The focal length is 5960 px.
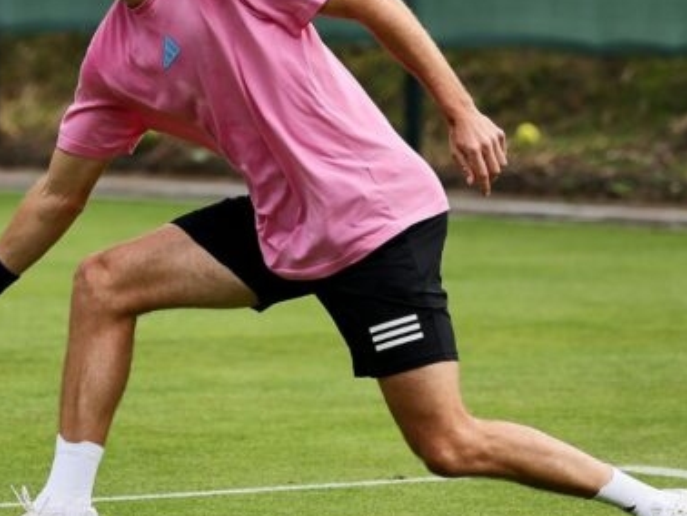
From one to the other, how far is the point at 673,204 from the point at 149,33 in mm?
20719

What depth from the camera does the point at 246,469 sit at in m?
17.5

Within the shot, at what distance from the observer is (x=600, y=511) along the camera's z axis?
16234 mm

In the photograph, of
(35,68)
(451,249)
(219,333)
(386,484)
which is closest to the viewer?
(386,484)

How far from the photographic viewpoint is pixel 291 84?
1387 centimetres

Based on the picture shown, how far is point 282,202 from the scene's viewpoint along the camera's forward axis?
554 inches

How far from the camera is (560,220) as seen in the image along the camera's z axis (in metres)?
33.4

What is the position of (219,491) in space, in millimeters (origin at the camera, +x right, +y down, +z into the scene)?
(-350, 657, 16767)

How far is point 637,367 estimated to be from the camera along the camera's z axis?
72.0 feet

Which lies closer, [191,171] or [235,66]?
[235,66]

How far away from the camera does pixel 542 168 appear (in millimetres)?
36423

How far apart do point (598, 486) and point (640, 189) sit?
2122cm

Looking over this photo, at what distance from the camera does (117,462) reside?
17856mm

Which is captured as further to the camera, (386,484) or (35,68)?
(35,68)

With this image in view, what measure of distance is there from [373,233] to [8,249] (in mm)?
1368

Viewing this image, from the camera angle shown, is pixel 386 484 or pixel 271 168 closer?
pixel 271 168

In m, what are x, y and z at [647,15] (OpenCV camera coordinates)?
(1.76, -1.40, 34.52)

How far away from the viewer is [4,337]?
23.6 m

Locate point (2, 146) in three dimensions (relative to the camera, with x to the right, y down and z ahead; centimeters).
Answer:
(-232, -76, 4063)

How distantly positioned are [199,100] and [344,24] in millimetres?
22732

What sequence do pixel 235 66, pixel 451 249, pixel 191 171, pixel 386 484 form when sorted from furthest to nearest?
pixel 191 171 > pixel 451 249 > pixel 386 484 > pixel 235 66

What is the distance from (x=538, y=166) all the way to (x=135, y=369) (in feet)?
48.8

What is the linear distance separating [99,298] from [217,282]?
308 millimetres
